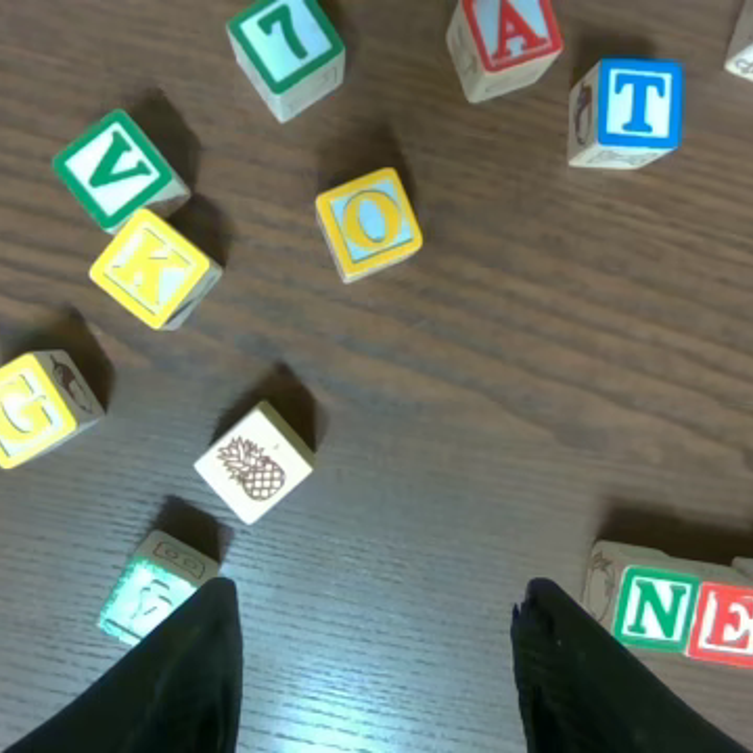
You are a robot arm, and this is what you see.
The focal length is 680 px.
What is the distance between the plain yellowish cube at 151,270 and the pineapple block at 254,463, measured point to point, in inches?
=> Around 2.9 in
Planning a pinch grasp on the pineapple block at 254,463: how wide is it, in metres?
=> Around 0.033 m
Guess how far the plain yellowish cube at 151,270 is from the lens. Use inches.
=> Around 8.9 in
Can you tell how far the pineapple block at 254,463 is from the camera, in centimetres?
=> Around 23.3 cm
